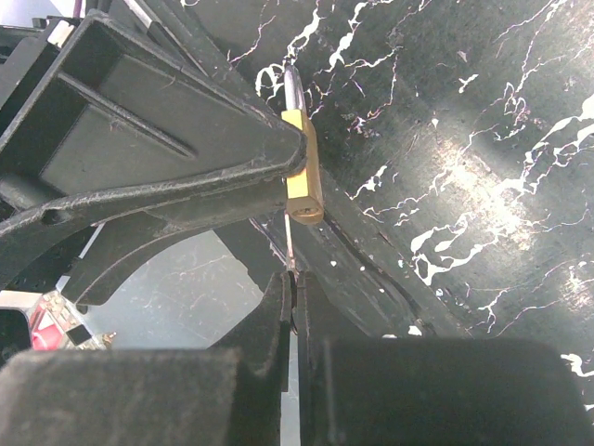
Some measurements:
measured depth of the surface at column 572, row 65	10.0 inches
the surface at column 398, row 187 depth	13.2 inches
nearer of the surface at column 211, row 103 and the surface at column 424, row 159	The surface at column 211, row 103
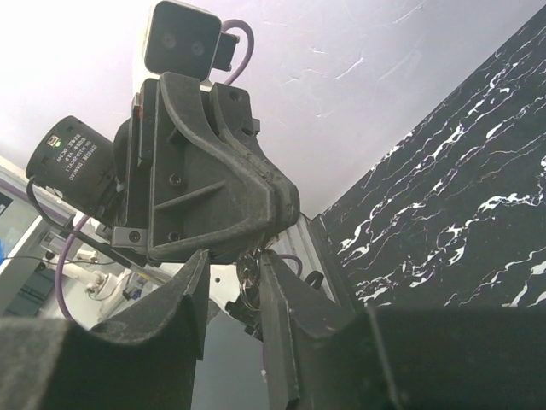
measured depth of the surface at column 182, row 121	6.8 inches
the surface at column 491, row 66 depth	24.2 inches
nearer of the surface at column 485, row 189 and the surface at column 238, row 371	The surface at column 485, row 189
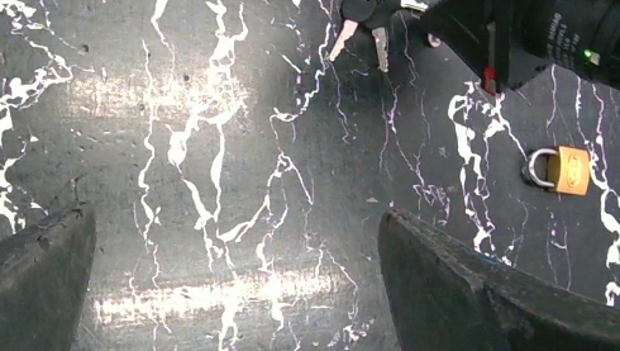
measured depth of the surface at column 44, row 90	11.9 inches
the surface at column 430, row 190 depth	16.4 inches
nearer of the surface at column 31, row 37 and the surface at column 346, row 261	The surface at column 31, row 37
